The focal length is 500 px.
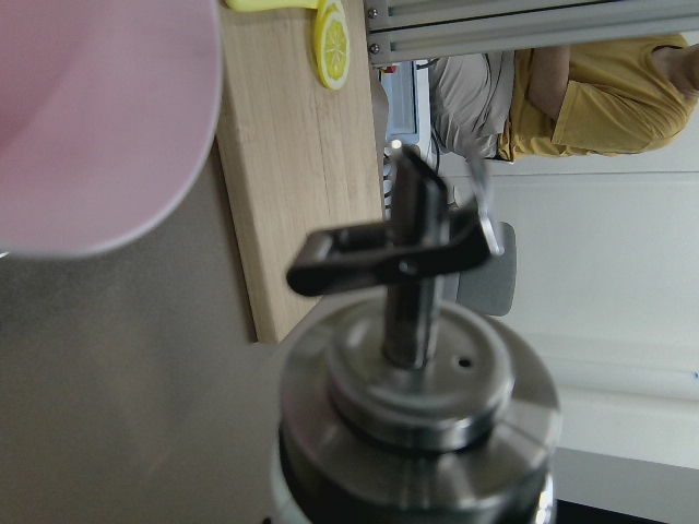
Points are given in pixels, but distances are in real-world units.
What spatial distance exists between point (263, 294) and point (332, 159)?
14.1cm

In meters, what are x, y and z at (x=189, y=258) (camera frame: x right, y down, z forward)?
(-0.090, -0.001, 0.283)

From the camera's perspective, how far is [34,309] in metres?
0.199

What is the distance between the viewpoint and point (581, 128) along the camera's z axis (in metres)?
1.298

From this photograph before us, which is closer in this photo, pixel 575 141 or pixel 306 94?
pixel 306 94

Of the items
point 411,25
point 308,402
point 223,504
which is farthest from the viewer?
point 411,25

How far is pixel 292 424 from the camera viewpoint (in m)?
0.165

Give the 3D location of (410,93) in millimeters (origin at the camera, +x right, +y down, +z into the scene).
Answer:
(109, -308, 930)

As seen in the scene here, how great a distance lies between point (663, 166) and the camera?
2106mm

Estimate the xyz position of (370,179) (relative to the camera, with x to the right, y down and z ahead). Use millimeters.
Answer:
(20, -80, 500)

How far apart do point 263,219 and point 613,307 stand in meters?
2.460

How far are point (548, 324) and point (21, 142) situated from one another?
2680 mm

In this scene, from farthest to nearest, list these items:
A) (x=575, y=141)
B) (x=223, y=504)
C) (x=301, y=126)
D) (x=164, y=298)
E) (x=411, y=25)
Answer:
(x=575, y=141)
(x=411, y=25)
(x=301, y=126)
(x=223, y=504)
(x=164, y=298)

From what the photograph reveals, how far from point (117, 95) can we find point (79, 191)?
27 millimetres

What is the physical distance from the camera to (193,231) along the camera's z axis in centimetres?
28.6

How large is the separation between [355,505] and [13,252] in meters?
0.115

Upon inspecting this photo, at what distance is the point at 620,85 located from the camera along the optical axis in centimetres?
124.7

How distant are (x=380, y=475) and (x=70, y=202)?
0.112m

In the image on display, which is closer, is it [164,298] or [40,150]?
[40,150]

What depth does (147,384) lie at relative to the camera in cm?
25.8

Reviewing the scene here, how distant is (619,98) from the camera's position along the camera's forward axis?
1257mm

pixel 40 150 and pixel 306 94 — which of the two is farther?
pixel 306 94

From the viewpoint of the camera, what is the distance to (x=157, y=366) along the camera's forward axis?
0.865 ft
